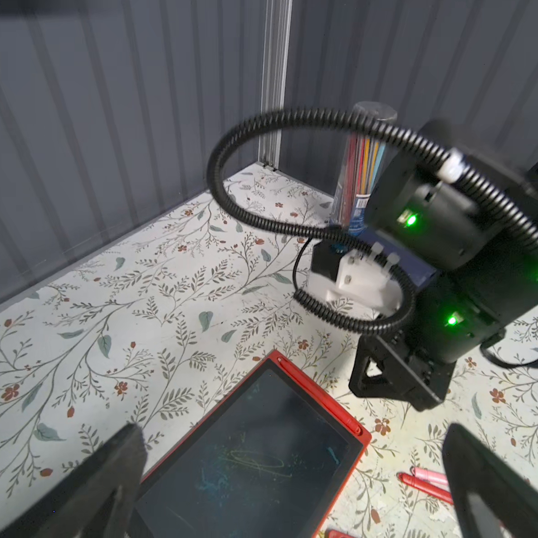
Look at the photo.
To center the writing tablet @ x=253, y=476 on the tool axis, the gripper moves 3.6 cm to the left and 21.0 cm down.
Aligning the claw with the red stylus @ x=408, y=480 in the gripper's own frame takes 11.6 cm to the right and 22.7 cm down.
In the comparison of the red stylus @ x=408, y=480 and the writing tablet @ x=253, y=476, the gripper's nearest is the writing tablet.
